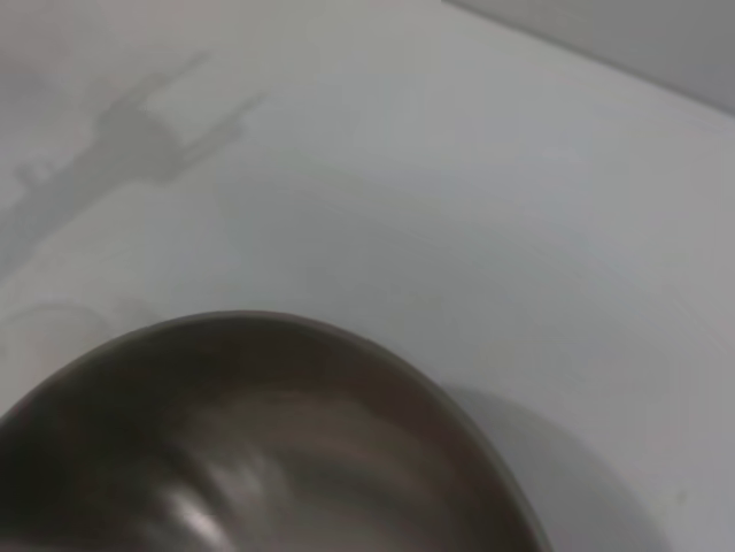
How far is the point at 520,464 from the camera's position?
310mm

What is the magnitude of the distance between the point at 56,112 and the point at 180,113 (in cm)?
8.7

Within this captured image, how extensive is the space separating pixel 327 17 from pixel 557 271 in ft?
0.785

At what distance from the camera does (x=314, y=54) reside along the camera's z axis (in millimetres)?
452

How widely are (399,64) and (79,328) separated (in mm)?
244

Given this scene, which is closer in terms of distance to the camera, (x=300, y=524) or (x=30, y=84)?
(x=300, y=524)

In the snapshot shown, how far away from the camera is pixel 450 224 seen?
0.375 meters

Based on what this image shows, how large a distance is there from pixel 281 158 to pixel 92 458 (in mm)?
200

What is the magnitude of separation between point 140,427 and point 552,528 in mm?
180

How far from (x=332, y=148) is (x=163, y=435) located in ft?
0.635

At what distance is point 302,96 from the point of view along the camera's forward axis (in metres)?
0.436

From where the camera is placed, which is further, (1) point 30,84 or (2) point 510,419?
(1) point 30,84

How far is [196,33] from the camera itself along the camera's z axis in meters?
0.477

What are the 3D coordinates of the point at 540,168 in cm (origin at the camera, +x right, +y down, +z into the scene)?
(9.1, -6.0, 38.5)

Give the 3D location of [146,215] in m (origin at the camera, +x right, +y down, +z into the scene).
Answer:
(-0.133, -0.036, 0.406)

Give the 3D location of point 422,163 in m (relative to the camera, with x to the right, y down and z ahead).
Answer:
(0.027, -0.065, 0.398)

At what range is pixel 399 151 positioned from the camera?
40.5cm

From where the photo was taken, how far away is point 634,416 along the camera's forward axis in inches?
12.37

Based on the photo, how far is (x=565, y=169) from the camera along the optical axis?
38.3 cm

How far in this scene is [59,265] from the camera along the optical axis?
0.398 m
